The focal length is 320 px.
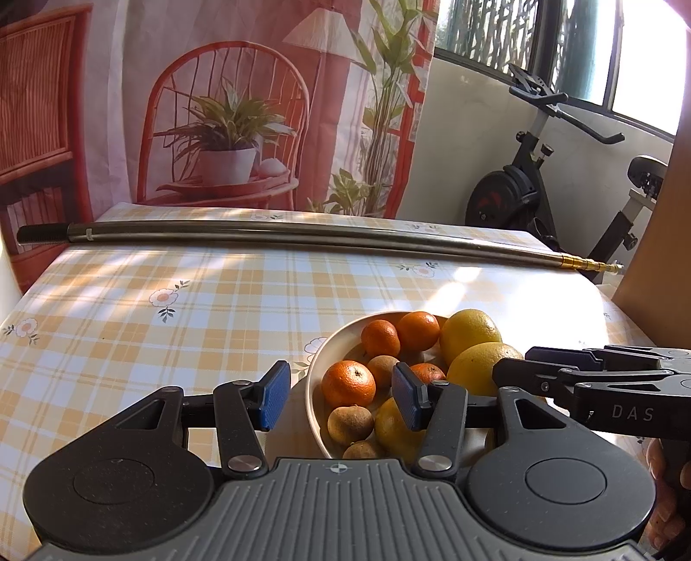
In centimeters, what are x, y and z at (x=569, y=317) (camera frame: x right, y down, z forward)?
(33.8, 3.7, 38.5)

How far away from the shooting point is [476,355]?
197mm

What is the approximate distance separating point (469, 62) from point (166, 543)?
1843mm

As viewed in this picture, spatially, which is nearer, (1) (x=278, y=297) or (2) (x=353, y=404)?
(2) (x=353, y=404)

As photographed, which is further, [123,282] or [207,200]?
[207,200]

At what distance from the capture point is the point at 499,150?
4.686 ft

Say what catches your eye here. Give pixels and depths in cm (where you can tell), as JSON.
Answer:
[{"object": "long metal pole", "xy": [302, 237], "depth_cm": 41.9}, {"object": "wooden panel", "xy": [664, 258]}, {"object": "exercise bike", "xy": [540, 181], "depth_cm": 104.4}, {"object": "printed curtain", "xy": [215, 107], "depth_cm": 55.4}, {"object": "cream bowl", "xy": [315, 366], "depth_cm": 22.4}]

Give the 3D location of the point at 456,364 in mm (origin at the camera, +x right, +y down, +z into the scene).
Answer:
(79, 48, 204)

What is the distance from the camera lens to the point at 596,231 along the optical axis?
100.5 cm

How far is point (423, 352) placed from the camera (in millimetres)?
271

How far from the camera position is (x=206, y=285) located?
1.072 ft

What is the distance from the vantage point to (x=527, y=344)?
0.322 metres

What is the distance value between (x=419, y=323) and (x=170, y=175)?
0.588m

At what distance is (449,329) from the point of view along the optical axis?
0.835 ft

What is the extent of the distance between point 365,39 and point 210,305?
0.820 m

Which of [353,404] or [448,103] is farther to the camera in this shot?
[448,103]

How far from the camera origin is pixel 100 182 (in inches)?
18.38

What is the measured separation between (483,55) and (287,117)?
1.346m
